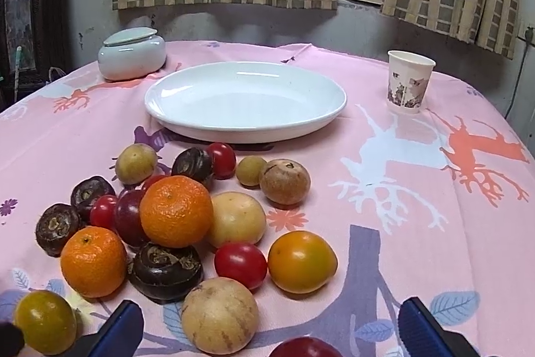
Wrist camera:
[request] The arm must reach the yellow tomato seen at (302, 261), starting from the pale ceramic jar; which direction across the image is that, right or left?
A) right B) left
[reply] A) right
[request] Suppose a coordinate system puts the yellow tomato seen at (302, 261) at a higher x than the paper cup. Toward which image side, right or left, does x increase?
A) right B) left
[reply] B) left
[request] If this photo were printed mirror-reversed across a two-page spread, which page would the pale ceramic jar be on, left or right?
A) right B) left
[reply] A) right
[request] If something struck the paper cup on its right as seen in the photo, would the paper cup move toward the edge or the middle of the frame?
A) the middle B) the edge
[reply] A) the middle
